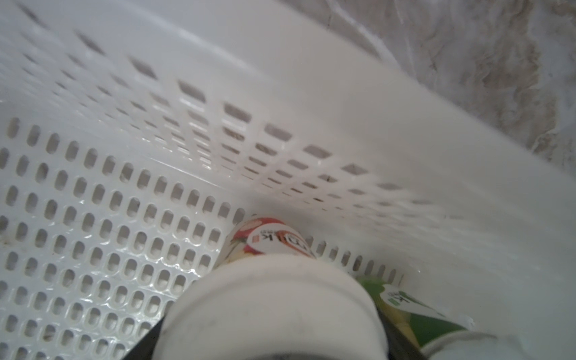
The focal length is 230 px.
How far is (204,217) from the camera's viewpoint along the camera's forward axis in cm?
12.9

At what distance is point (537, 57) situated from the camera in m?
0.180

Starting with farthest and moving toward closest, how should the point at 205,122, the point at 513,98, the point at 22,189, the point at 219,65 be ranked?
the point at 513,98 → the point at 22,189 → the point at 205,122 → the point at 219,65

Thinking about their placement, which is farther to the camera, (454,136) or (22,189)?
(22,189)

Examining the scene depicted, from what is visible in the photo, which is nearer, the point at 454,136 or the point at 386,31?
the point at 454,136

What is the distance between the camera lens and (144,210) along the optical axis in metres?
0.123

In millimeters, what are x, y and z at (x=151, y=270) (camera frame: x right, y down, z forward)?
(-79, 49, 126)

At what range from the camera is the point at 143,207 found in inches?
4.81

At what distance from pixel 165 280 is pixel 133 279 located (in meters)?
0.018

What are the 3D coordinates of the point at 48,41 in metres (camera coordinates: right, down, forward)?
(-0.055, -0.029, 0.049)

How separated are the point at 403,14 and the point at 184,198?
0.178m

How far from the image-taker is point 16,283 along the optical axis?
4.45 inches

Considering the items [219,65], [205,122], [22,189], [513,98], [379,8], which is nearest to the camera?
[219,65]

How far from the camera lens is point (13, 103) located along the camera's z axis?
108 mm

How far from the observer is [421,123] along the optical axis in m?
0.043

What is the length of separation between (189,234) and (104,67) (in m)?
0.096

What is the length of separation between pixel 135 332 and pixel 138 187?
8.0 centimetres

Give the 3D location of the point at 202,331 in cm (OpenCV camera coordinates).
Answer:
(-2.1, 3.4, 5.3)

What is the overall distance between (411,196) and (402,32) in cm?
14.2

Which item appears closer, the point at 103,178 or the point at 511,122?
the point at 103,178

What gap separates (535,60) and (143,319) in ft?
1.034

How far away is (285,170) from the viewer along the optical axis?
77mm

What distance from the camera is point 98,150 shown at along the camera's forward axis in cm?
11.5
